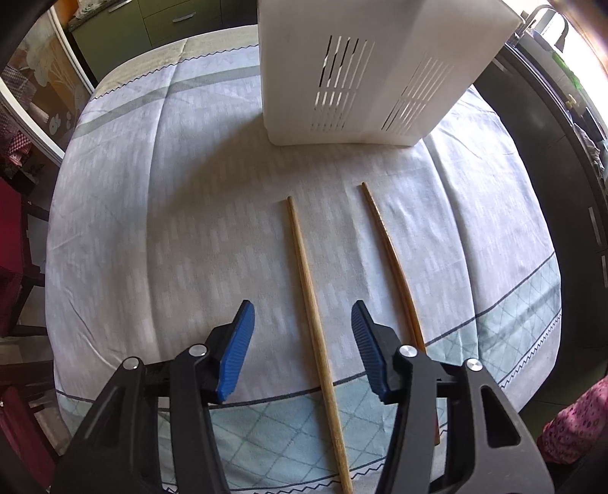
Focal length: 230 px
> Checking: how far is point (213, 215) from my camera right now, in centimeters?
14.7 centimeters.
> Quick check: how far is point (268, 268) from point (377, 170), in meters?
0.110 meters.
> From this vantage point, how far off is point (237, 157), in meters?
0.159 meters.
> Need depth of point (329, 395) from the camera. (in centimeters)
12.5 centimeters.
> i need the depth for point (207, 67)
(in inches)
7.3 inches.
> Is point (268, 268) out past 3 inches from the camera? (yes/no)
Yes.
